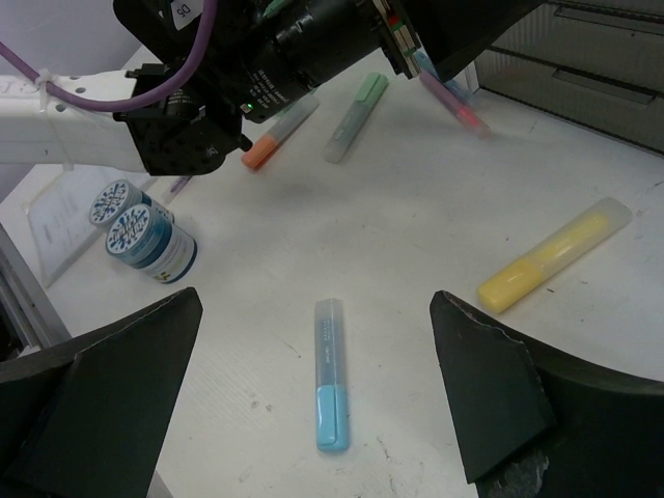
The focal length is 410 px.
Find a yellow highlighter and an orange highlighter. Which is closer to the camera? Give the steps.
Yellow highlighter: at (607, 217), depth ≈ 28.4 cm
Orange highlighter: at (277, 132), depth ≈ 48.3 cm
Compare the depths: 28.4 < 48.3
Closer: yellow highlighter
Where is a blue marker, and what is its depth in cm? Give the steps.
Position in the image: (330, 368)
Edges: (330, 299), (333, 451)
Span in pixels = √((333 − 330)² + (451 − 299)²) = 152 px
Real span ≈ 11.8 cm
Distance from the camera = focal length × real span / span in pixels = 410 × 11.8 / 152 = 31.8 cm
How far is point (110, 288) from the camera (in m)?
0.504
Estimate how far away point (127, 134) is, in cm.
28.4
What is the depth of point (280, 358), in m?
0.353
